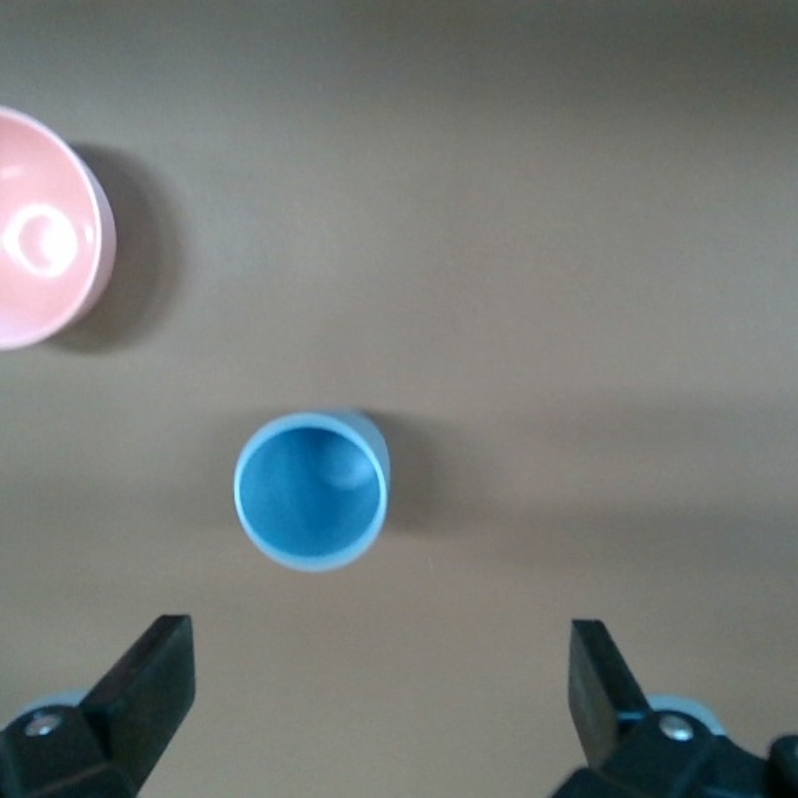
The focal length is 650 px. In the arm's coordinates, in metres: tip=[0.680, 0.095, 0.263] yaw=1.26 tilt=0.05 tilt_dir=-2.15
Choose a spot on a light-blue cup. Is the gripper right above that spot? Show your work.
Light-blue cup: at (313, 469)
Going straight down, the gripper lands at: (429, 450)
Offset right in the picture ≈ -0.077 m
Offset up in the picture ≈ -0.010 m
Picture right, in the arm's axes = (cos(yaw), sin(yaw)) = (cos(1.26), sin(1.26)) = (0.306, 0.952)
Picture up, in the arm's axes = (-sin(yaw), cos(yaw)) = (-0.952, 0.306)
Move = offset right · picture right + offset up · picture up = -0.077 · (0.306, 0.952) + (-0.010) · (-0.952, 0.306) = (-0.014, -0.076) m
Goal = tip + move = (0.680, 0.095) + (-0.014, -0.076) = (0.666, 0.019) m
Distance to move = √((-0.014)² + (-0.076)²) = 0.077 m
Lined up (within 0.02 m)? 0.077 ≥ 0.02, so no
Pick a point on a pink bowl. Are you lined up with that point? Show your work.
Pink bowl: at (2, 216)
Going straight down, the gripper lands at: (429, 450)
Offset right in the picture ≈ -0.265 m
Offset up in the picture ≈ 0.154 m
Picture right, in the arm's axes = (cos(yaw), sin(yaw)) = (cos(1.26), sin(1.26)) = (0.306, 0.952)
Picture up, in the arm's axes = (-sin(yaw), cos(yaw)) = (-0.952, 0.306)
Move = offset right · picture right + offset up · picture up = -0.265 · (0.306, 0.952) + 0.154 · (-0.952, 0.306) = (-0.228, -0.205) m
Goal = tip + move = (0.680, 0.095) + (-0.228, -0.205) = (0.452, -0.110) m
Distance to move = √((-0.228)² + (-0.205)²) = 0.307 m
Lined up (within 0.02 m)? 0.307 ≥ 0.02, so no
